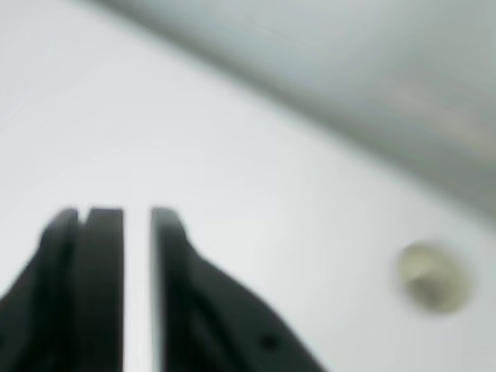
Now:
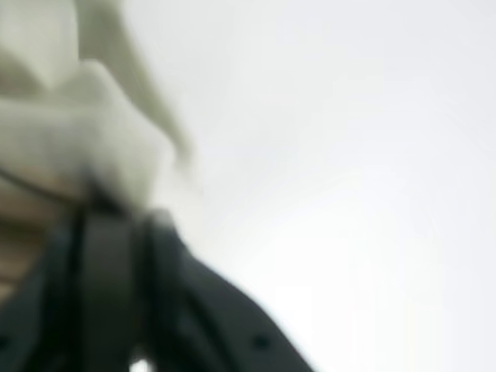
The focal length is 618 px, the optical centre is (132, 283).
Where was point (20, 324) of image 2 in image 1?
on the gripper
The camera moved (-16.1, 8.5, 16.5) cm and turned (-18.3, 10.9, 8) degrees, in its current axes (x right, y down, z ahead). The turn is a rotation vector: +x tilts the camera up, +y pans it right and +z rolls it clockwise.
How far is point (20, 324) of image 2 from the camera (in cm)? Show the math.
Same point in image 1: it moves with the camera, so can't triangulate
Depth ≈ 8.9 cm
